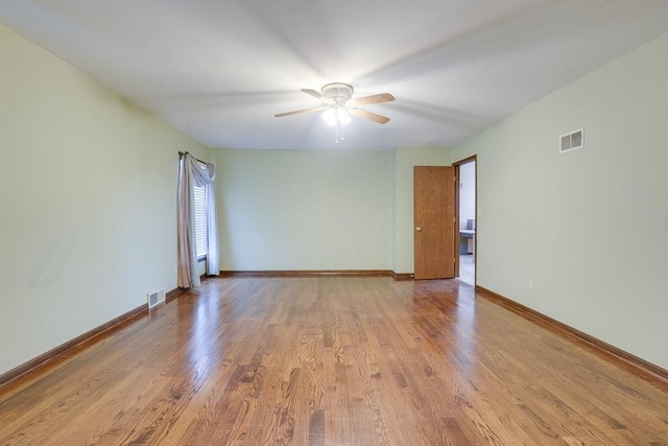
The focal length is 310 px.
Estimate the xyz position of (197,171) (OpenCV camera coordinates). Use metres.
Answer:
(-2.21, -0.83, 4.98)

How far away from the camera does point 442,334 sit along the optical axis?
2.98m

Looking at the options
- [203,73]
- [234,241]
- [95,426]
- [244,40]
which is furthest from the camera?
[234,241]

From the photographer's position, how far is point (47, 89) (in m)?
2.42

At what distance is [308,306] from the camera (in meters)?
3.93

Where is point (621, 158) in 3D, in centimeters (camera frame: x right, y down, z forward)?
(235, -53, 250)

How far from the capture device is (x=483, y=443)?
157 cm

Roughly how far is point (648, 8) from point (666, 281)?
5.95 feet

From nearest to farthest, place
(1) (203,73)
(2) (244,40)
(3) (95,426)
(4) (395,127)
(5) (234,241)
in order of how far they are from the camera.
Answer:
1. (3) (95,426)
2. (2) (244,40)
3. (1) (203,73)
4. (4) (395,127)
5. (5) (234,241)

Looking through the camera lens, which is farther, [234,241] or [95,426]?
[234,241]

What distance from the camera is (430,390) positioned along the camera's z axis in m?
2.04

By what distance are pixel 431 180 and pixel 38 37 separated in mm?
5178

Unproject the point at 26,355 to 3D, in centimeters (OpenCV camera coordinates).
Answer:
(-225, 97, 224)

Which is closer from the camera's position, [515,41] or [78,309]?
[515,41]

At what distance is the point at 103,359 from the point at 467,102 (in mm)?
4238

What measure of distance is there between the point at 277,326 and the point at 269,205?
3.03 meters

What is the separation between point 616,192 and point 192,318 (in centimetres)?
429

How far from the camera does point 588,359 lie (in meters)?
2.46

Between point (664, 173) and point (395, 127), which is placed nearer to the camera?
point (664, 173)

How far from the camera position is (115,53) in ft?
7.84

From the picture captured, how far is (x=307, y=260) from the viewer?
5.91 metres

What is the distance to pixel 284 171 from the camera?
5816 millimetres

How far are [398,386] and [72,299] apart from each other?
281 centimetres
